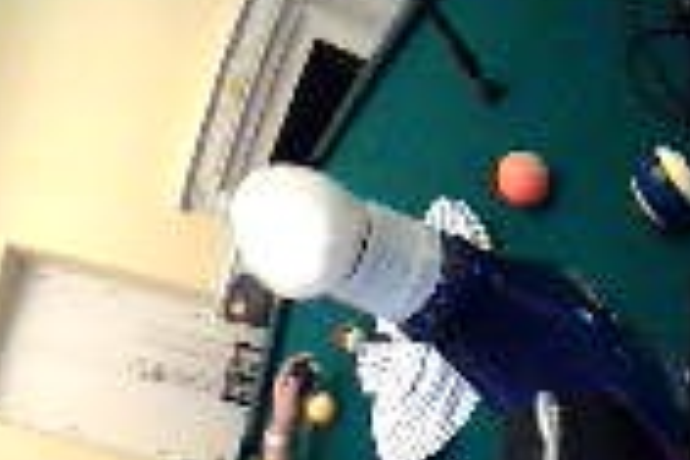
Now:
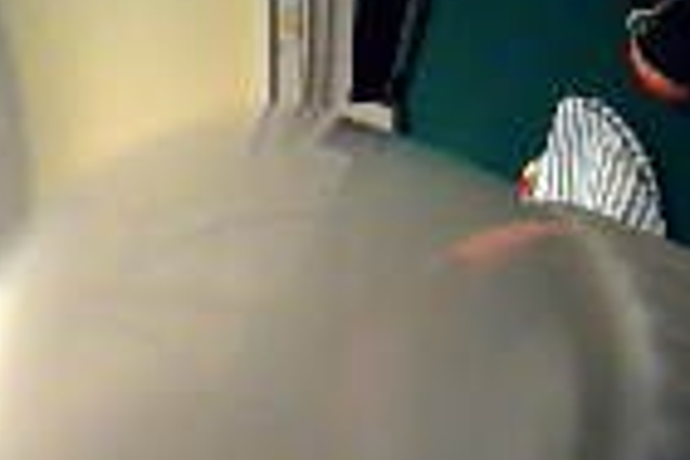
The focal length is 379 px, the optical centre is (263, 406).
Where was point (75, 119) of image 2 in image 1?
[8, 116]
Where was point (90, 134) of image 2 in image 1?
[17, 134]
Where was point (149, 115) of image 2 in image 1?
[78, 132]
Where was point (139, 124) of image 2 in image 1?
[66, 139]
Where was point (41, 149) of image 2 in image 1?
out of view
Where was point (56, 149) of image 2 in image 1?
out of view
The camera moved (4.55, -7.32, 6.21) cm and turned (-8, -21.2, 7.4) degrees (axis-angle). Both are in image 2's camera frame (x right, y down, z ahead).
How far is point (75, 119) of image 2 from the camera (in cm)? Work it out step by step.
Match in image 1: (8, 116)
Lens distortion: too large to triangulate
Depth: about 241.1 cm
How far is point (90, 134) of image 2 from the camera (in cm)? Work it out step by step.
Match in image 1: (17, 134)
Lens distortion: too large to triangulate
Depth: about 250.4 cm
